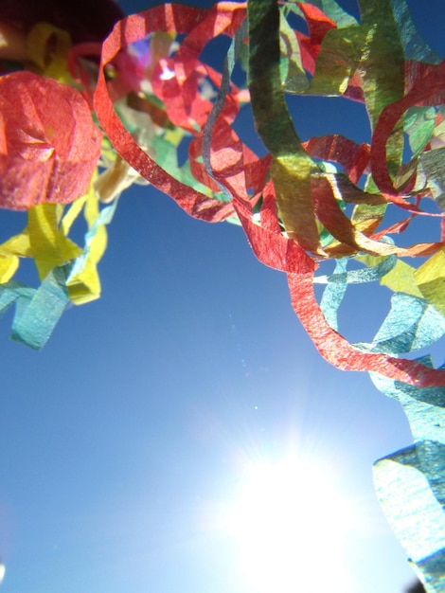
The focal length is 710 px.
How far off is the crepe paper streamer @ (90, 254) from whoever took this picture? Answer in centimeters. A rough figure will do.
Roughly 48 cm.
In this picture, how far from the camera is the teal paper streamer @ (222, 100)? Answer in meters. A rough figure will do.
Around 0.37 m.
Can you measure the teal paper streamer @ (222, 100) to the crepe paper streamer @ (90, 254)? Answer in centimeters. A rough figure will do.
Just about 16 cm.
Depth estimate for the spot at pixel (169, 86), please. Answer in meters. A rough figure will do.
About 0.51 m.
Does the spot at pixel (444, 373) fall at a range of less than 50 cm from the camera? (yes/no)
Yes.
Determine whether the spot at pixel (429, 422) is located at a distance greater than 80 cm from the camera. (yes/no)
No.
